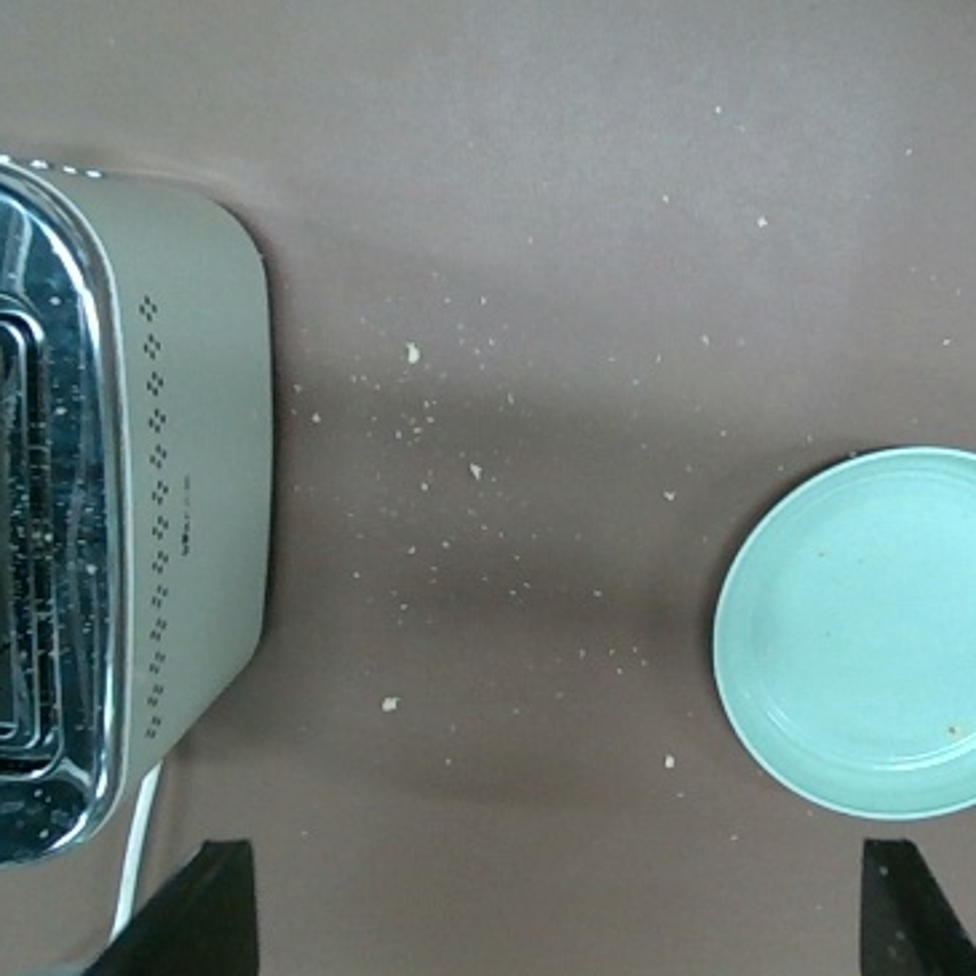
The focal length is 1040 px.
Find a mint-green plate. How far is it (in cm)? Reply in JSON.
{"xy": [913, 613], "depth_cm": 53.6}
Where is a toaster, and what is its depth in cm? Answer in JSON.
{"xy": [38, 332], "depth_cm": 32.4}
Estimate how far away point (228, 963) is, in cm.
14.0
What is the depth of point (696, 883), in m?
0.573
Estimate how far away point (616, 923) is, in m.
0.577
